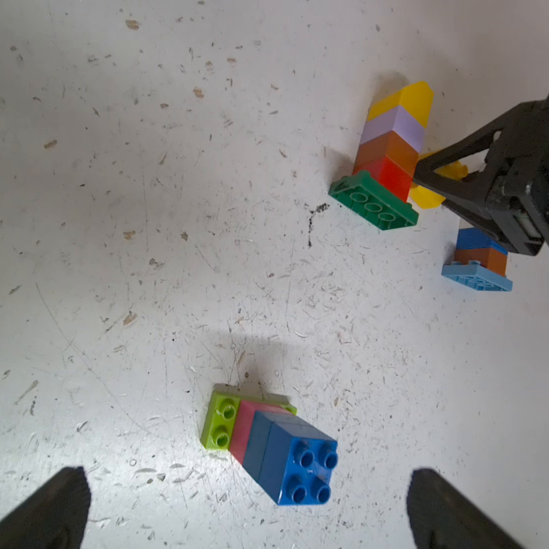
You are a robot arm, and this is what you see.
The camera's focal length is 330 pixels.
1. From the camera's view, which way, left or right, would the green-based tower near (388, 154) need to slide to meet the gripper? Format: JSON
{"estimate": "left"}
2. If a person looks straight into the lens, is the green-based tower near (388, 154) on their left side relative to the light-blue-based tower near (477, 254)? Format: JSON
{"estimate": "no"}
